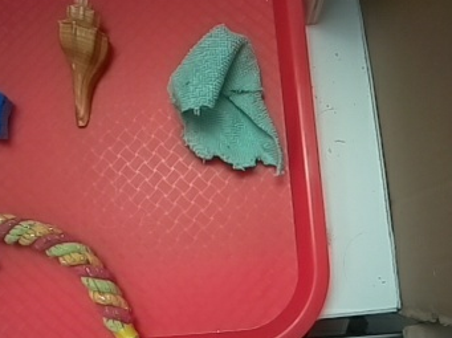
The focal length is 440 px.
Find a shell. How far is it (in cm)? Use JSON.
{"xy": [82, 51], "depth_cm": 29.7}
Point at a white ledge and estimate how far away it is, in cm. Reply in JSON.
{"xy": [354, 170], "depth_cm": 31.2}
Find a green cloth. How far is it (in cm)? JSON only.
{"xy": [228, 97], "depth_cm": 29.8}
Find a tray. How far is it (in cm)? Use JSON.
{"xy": [310, 225], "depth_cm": 29.7}
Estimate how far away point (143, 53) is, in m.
0.32
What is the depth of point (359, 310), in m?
0.31
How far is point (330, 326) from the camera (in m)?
0.31
